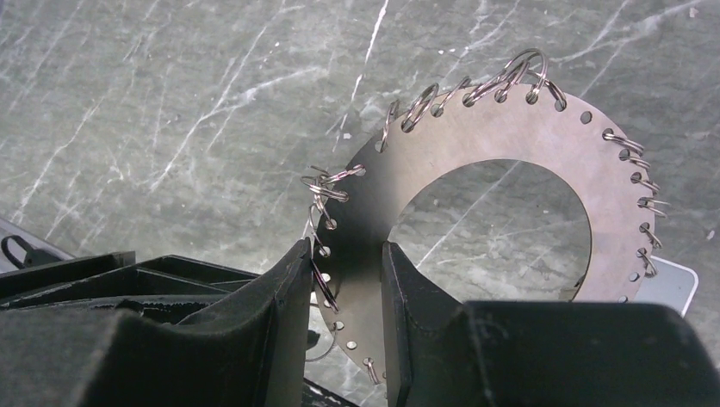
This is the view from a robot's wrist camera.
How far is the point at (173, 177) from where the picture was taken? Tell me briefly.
434 mm, roughly.
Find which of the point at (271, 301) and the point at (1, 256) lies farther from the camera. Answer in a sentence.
The point at (1, 256) lies farther out.
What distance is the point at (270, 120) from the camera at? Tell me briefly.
402 mm or so.
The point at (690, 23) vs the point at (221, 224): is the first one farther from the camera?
no
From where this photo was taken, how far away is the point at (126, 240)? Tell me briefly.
Looks like 452 mm.
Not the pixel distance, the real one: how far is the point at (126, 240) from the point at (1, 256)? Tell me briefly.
About 194 mm apart.
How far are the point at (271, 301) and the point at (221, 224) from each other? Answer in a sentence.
That's roughly 360 mm.
